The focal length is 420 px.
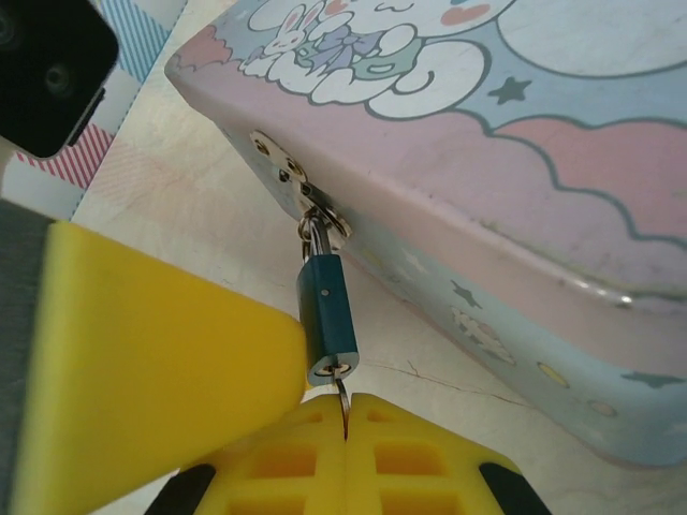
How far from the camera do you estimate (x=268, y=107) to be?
101 millimetres

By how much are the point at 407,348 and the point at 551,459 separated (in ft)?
0.206

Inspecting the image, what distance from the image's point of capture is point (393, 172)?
7.0 cm

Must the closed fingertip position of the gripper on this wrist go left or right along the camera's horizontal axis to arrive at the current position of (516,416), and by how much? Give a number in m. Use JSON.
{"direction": "right", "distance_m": 0.057}

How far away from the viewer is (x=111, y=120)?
0.596 metres

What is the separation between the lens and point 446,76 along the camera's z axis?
3.00 inches

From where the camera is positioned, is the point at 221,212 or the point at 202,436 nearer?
the point at 202,436

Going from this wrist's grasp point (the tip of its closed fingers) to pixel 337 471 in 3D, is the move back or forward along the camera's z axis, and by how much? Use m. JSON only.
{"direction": "back", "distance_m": 0.031}

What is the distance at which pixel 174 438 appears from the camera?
0.172 feet

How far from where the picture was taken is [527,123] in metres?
0.061

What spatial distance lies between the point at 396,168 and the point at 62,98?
0.327 ft

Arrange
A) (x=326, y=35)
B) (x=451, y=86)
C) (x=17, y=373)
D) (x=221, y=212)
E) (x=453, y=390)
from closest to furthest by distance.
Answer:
1. (x=17, y=373)
2. (x=451, y=86)
3. (x=326, y=35)
4. (x=453, y=390)
5. (x=221, y=212)

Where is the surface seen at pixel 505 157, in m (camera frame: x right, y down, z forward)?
(0.024, -0.015, 0.060)

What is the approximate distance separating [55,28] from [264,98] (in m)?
0.055

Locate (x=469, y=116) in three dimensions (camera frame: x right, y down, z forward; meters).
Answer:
(0.021, -0.023, 0.068)

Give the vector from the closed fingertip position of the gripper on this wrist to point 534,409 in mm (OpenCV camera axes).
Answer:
(62, 13, 42)

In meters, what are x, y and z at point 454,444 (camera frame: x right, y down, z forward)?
(0.019, 0.031, 0.069)

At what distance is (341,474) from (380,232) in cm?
5.4

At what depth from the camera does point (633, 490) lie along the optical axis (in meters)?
0.113

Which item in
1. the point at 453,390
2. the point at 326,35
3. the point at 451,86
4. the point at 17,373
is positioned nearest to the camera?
the point at 17,373

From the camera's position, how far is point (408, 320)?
6.93 inches

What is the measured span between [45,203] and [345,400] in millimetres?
636

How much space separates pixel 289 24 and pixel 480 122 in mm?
79

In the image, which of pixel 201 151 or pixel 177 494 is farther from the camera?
pixel 201 151

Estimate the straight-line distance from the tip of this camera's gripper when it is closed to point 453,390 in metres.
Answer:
0.074

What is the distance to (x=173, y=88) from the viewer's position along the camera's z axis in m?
0.469

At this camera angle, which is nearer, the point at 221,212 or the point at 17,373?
the point at 17,373
